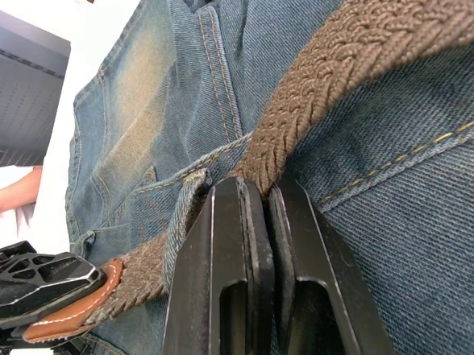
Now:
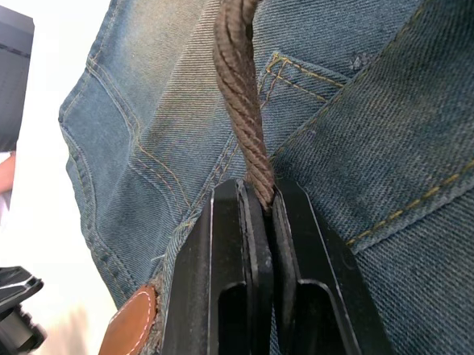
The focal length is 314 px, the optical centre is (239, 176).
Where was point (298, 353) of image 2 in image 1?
on the gripper
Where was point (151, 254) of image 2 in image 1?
hidden
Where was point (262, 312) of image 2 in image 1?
on the gripper
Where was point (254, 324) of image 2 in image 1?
on the gripper
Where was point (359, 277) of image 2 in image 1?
on the gripper
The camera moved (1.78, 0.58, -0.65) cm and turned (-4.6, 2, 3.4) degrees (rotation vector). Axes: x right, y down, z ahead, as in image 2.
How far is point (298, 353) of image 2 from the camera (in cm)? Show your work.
Match in image 1: it moves with the camera, so can't triangulate
Depth: about 6.3 cm
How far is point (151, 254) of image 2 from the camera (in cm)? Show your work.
Match in image 1: hidden, so can't triangulate
Depth: about 14.6 cm
